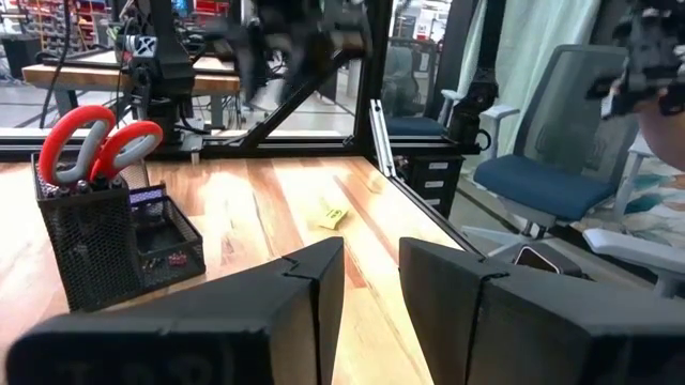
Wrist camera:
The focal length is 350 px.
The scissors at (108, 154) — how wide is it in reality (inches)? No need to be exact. ~2 in
